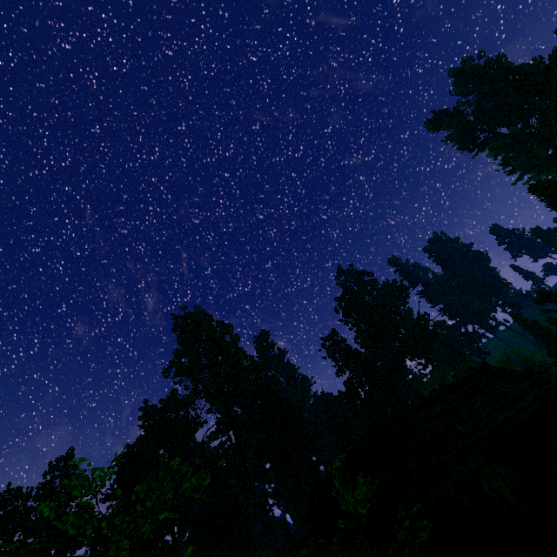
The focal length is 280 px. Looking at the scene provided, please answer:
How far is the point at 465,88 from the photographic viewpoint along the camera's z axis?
250 ft

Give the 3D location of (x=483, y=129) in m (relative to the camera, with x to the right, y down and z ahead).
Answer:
(56.94, -41.47, 77.38)

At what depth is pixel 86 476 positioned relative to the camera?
1335cm

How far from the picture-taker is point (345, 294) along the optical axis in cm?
7150

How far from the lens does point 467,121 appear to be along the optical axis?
77.6 meters

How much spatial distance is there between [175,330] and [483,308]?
82723 millimetres

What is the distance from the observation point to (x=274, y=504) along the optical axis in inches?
1508

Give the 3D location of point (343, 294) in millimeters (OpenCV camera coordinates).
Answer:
(16675, 4141, 71625)

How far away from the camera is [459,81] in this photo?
251ft

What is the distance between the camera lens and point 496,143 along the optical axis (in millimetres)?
69625

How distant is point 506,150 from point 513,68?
18003mm

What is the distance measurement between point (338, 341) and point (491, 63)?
255ft

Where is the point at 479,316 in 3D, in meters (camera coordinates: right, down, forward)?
(57.35, 10.82, 79.62)

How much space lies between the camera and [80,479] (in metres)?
13.7

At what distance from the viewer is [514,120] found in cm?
6975
